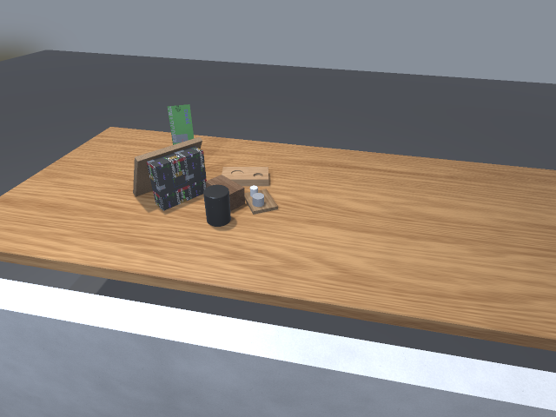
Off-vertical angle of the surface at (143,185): 29 deg
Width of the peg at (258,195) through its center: 2.6 centimeters
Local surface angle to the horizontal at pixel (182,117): 90 deg
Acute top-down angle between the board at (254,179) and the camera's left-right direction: 2 deg
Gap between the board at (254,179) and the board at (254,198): 2.6 centimeters
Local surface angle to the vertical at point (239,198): 0 deg
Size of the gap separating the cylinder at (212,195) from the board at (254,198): 4.8 centimeters
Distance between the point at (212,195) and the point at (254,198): 10.5 centimeters
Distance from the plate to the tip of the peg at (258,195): 2.0 centimeters
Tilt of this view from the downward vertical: 55 deg
